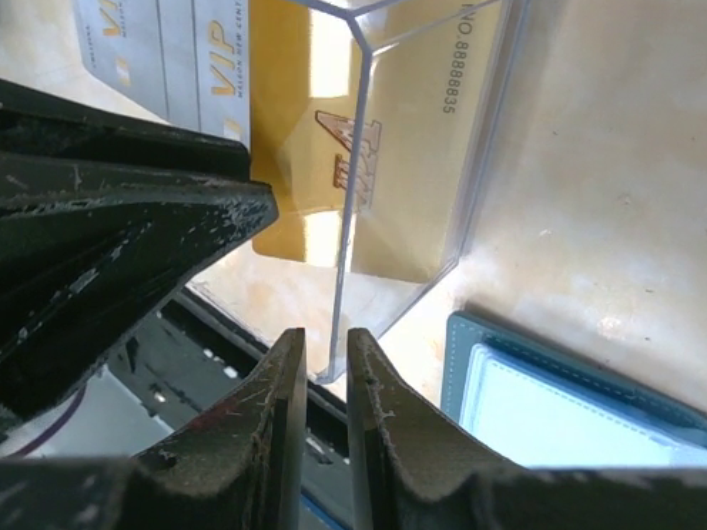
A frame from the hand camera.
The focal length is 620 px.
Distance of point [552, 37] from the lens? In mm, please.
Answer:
Maybe 141 millimeters.
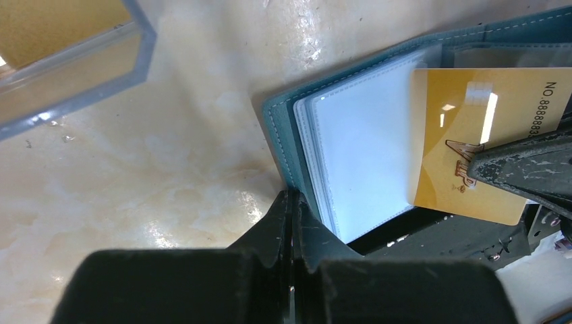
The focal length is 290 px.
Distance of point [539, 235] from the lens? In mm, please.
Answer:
Maybe 257 millimeters.
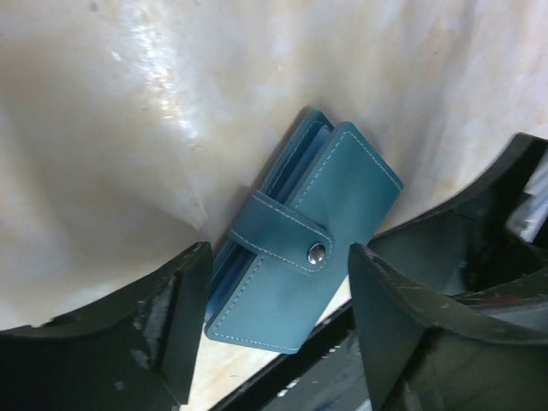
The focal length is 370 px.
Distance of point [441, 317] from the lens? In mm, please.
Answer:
Maybe 75 millimeters.
